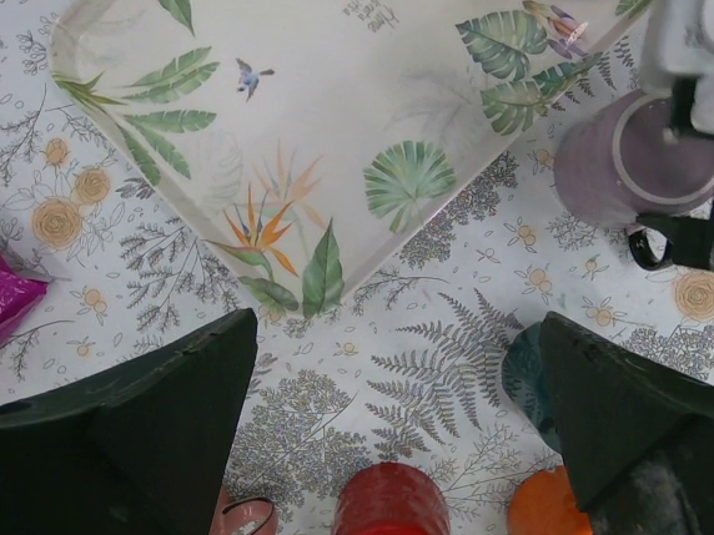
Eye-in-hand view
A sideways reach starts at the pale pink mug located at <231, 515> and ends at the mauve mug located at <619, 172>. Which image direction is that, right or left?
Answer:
right
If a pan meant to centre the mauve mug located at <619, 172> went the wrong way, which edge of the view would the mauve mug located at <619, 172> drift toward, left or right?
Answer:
right
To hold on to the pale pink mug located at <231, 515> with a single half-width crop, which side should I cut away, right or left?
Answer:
right
